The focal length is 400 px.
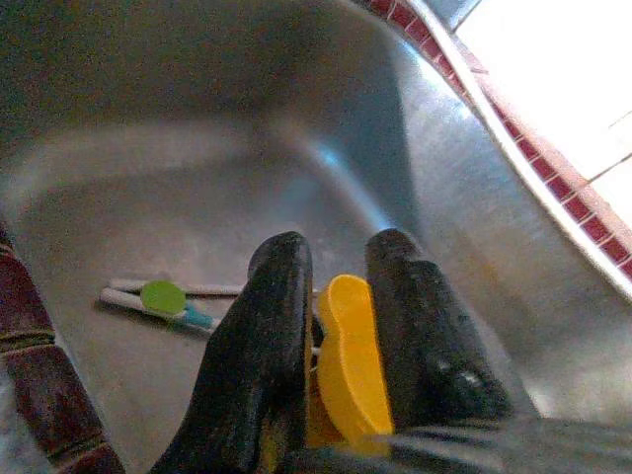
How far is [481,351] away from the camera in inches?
2.41

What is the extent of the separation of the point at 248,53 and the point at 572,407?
360 mm

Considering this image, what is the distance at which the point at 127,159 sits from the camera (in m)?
0.29

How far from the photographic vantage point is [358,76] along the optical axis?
35.1cm

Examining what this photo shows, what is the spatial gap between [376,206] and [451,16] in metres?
0.20

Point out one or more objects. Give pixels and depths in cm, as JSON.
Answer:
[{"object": "yellow cup", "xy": [349, 365], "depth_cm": 23.8}]

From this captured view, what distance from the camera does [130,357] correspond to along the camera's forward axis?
233 mm

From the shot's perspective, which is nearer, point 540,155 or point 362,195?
point 540,155

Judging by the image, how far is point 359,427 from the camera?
223 millimetres

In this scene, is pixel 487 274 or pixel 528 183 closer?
pixel 528 183

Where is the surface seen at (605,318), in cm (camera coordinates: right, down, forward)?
(20.5, 6.2, 27.9)

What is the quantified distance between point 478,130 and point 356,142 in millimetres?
112

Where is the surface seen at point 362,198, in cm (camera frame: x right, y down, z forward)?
(4.6, -3.1, 38.5)

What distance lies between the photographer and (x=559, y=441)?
0.167 ft

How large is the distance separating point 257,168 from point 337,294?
148 millimetres

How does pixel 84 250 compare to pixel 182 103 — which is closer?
pixel 84 250

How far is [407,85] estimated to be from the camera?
340mm

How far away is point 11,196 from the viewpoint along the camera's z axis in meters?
0.24
